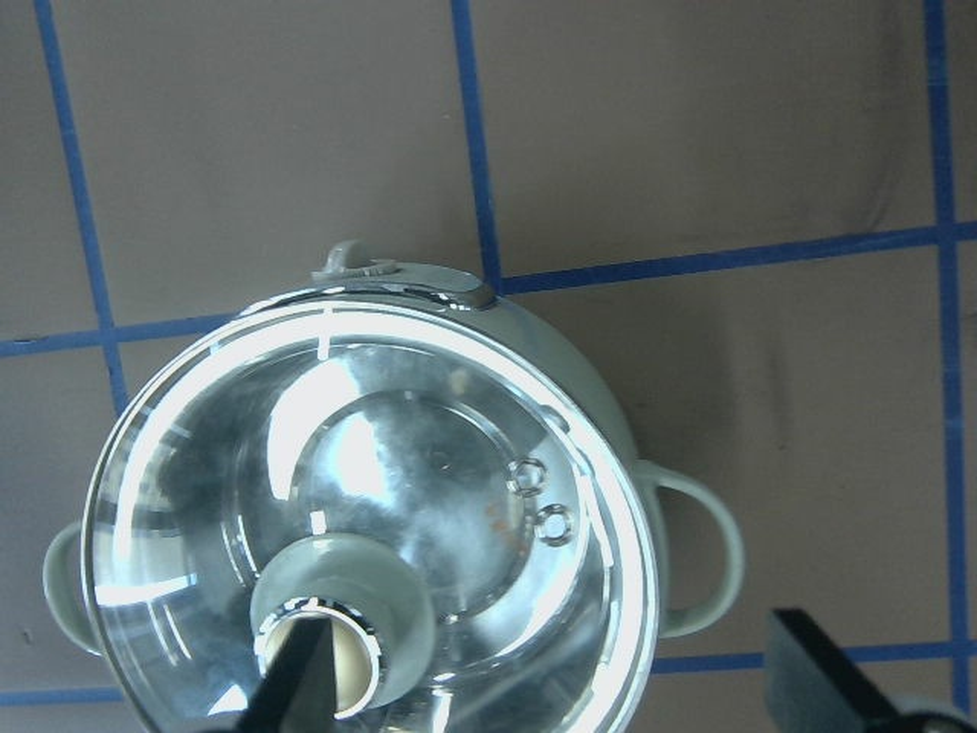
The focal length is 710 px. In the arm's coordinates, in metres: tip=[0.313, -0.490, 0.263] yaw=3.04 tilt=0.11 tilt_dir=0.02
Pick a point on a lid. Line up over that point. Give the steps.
Lid: at (368, 442)
Where the gripper would land: (558, 462)
Error right in the image ≈ -0.089 m
Error up in the image ≈ 0.005 m
Image right, in the arm's axes = (cos(yaw), sin(yaw)) = (cos(3.04), sin(3.04)) = (-0.995, 0.101)
Image up, in the arm's axes = (-sin(yaw), cos(yaw)) = (-0.101, -0.995)
Move = error right · image right + error up · image up = -0.089 · (-0.995, 0.101) + 0.005 · (-0.101, -0.995) = (0.088, -0.014) m
Goal = tip + move = (0.313, -0.490) + (0.088, -0.014) = (0.401, -0.504) m
Length of the move = √(0.088² + (-0.014)²) = 0.089 m
Lined up already (within 0.02 m)? 0.089 ≥ 0.02, so no
